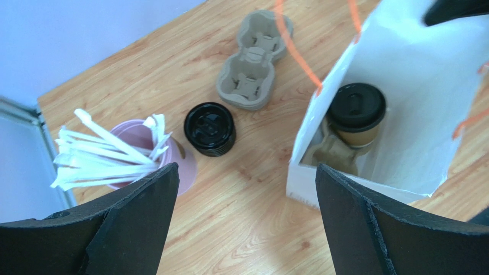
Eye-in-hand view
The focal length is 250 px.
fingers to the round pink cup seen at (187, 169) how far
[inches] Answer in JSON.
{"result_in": 12.3}
